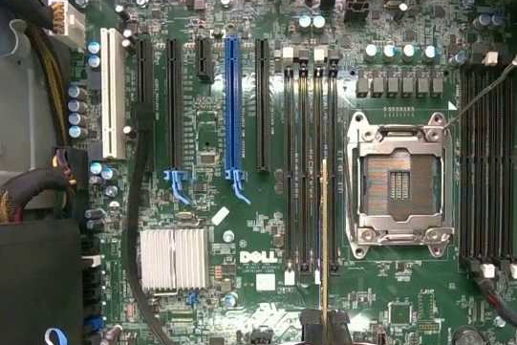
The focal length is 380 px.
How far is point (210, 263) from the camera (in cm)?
26.9
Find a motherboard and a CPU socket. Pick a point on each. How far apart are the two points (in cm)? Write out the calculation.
Motherboard: at (311, 183), depth ≈ 26.6 cm
CPU socket: at (398, 192), depth ≈ 26.7 cm
Difference in the image plane ≈ 6.2 cm
Depth difference = 26.7 - 26.6 = 0.1 cm
Total distance = sqrt(difference in the image plane^2 + depth difference^2) = sqrt(6.2^2 + 0.1^2) = 6.2 cm
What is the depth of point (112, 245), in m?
0.268
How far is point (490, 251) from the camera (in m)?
0.266
